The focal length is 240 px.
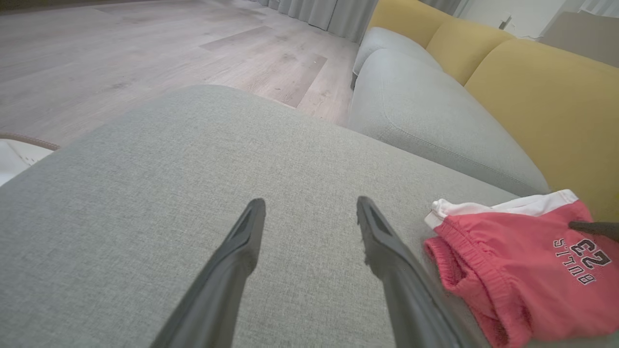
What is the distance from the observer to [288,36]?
2.314 meters

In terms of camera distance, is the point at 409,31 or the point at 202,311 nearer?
the point at 202,311

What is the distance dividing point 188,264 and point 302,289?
0.086 meters

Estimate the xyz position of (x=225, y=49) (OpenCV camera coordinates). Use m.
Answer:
(-0.555, -0.895, 1.531)

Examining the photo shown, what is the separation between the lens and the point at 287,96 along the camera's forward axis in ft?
4.298

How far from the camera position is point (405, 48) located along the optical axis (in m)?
1.680

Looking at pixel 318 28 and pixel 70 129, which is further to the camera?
pixel 318 28

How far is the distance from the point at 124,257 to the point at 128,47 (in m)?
1.469

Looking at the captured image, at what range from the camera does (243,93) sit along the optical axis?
0.416 m

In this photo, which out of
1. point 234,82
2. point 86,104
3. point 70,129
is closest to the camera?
point 70,129

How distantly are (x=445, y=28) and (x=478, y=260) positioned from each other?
8.424 feet

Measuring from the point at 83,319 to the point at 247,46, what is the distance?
6.362 ft

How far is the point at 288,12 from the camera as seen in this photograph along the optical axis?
10.411ft

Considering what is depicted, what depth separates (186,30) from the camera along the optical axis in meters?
1.573

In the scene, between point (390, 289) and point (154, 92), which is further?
point (154, 92)

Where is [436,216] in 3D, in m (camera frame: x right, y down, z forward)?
(0.126, 0.032, 0.232)

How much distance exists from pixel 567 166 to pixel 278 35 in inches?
91.22

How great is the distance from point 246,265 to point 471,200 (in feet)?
1.209

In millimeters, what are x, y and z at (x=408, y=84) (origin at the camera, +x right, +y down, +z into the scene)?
(353, -360, 836)

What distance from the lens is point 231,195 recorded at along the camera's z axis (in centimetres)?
22.3

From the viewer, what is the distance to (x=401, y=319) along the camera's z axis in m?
0.064

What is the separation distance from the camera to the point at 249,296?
0.166 meters

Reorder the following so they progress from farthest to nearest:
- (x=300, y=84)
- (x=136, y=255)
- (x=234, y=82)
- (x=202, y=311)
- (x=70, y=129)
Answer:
(x=300, y=84)
(x=234, y=82)
(x=70, y=129)
(x=136, y=255)
(x=202, y=311)
